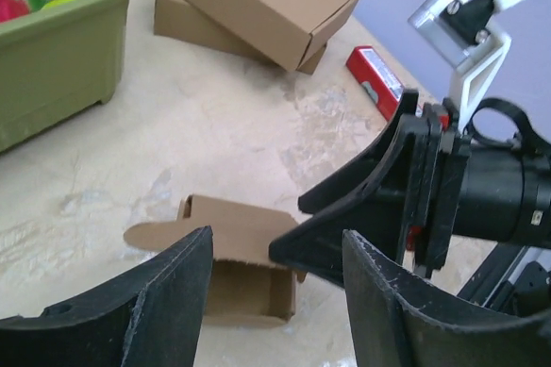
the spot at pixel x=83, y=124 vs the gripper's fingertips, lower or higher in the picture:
higher
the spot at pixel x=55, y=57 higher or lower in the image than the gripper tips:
higher
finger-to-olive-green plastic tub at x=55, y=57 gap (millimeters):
300
